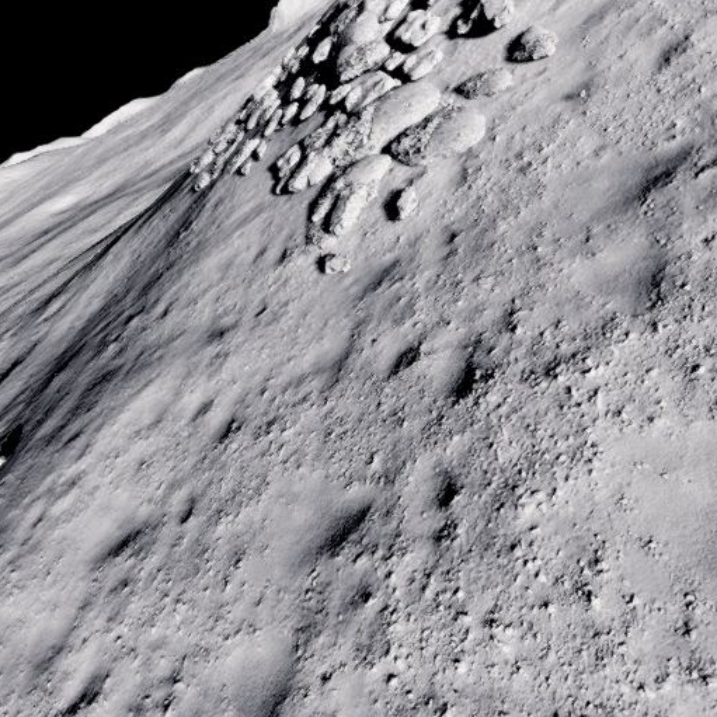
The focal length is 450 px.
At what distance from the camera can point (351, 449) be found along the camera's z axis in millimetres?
5843

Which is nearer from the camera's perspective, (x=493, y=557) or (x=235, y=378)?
(x=493, y=557)

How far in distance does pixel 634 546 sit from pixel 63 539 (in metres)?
8.73

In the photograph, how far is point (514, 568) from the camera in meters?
4.07

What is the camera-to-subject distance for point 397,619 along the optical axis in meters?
4.36

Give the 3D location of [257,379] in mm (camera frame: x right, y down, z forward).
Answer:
(-1774, 358, 7856)

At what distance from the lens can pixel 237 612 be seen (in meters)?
5.35

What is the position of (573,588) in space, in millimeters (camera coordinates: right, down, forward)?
(1770, 1895, 3772)

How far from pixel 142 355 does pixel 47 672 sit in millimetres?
6644

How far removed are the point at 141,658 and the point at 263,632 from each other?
1948mm

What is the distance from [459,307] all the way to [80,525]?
7.49m

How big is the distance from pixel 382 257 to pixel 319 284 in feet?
4.57

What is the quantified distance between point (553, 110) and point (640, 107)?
1353mm

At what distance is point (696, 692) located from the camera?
3.11m

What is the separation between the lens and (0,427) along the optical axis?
1451 cm

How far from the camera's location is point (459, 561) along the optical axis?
4343 mm

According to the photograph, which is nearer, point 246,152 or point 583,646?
point 583,646

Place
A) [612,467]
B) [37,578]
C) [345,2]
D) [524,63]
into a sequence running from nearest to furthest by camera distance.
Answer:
[612,467], [37,578], [524,63], [345,2]

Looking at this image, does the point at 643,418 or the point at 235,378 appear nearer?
the point at 643,418

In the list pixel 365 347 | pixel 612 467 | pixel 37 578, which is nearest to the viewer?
pixel 612 467

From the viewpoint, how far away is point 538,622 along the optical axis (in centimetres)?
377

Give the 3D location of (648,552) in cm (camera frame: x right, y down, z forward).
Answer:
(231, 154, 364)

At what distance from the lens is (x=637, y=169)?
5.83 metres
